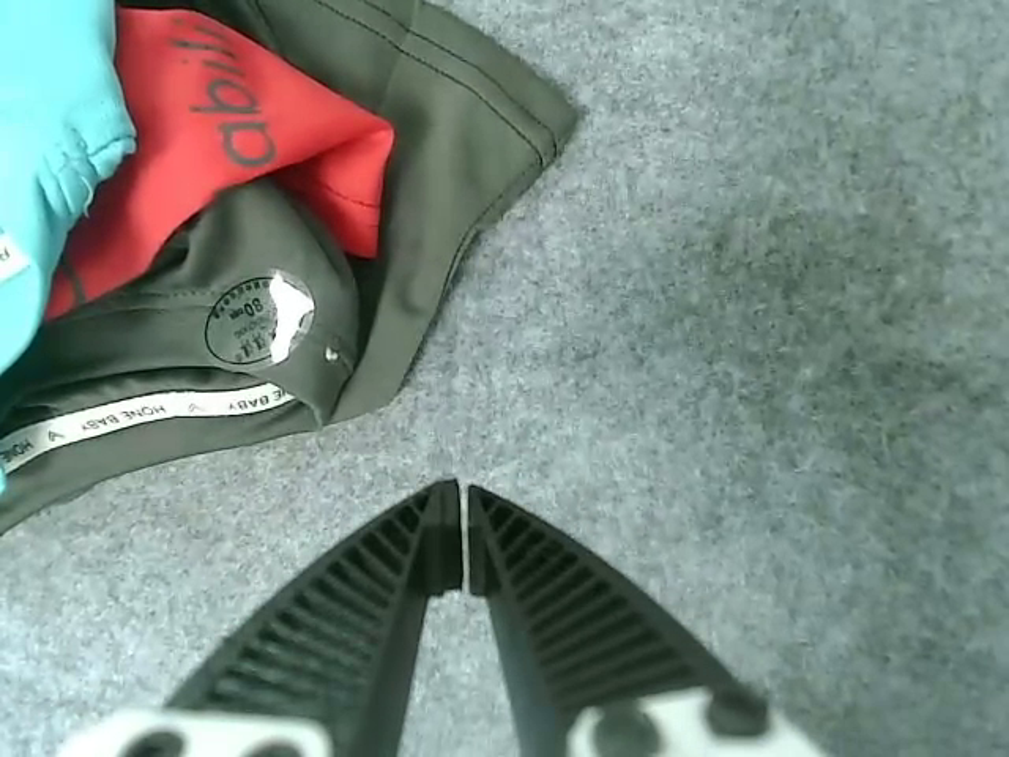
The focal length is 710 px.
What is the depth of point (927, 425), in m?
0.216
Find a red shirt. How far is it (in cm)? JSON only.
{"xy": [207, 175], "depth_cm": 17.1}
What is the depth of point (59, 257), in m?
0.176
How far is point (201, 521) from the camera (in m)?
0.239
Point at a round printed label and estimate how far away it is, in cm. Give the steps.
Pixel: (254, 324)
Edges: (227, 363), (288, 279)
Apparent span = sqrt((288 - 227)**2 + (363 - 279)**2) = 104 px
Real span ~ 3.1 cm
Depth = focal length * real span / apparent span = 710 * 3.1 / 104 = 21.2 cm
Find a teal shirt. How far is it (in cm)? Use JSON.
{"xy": [48, 128], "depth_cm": 15.5}
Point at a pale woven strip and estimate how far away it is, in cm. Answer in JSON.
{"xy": [144, 417], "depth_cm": 20.5}
